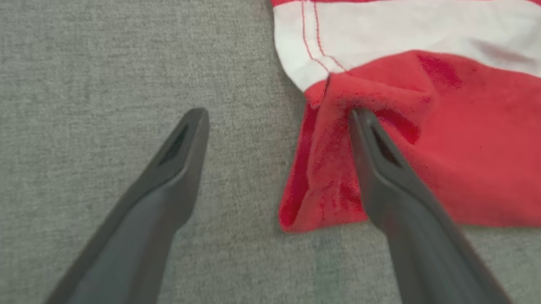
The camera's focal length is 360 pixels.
The spot at (379, 215) closer than the spot at (205, 239)? Yes or no? yes
Say the depth of the spot at (462, 275). 0.064 m, roughly.
Seen from the camera, which is farther off, the spot at (213, 119) or the spot at (526, 90)? My answer is the spot at (526, 90).
Tell me whether the spot at (27, 180) is closer to the camera than the spot at (524, 178). Yes or no? yes
what is distance between the spot at (524, 178) and the spot at (205, 239) They're about 0.128 m apart.
